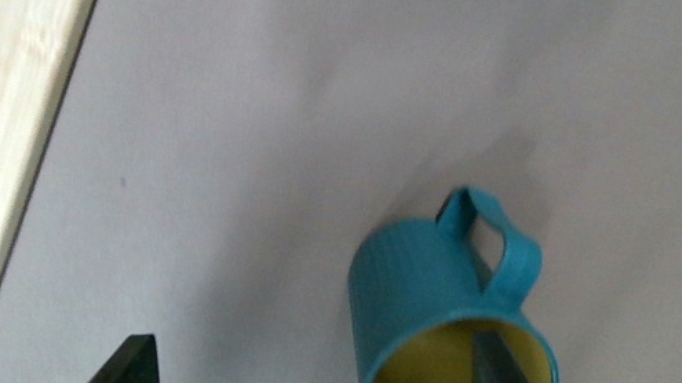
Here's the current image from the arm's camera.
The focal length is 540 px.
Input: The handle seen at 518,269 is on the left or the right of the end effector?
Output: Right, as far as I can tell.
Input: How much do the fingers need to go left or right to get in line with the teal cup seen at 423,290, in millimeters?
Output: Looks like 42 millimeters to the right.
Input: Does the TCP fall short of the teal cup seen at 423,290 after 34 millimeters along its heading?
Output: yes
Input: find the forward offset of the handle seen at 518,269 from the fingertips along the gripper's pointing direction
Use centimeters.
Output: The handle seen at 518,269 is 4.7 centimeters ahead.
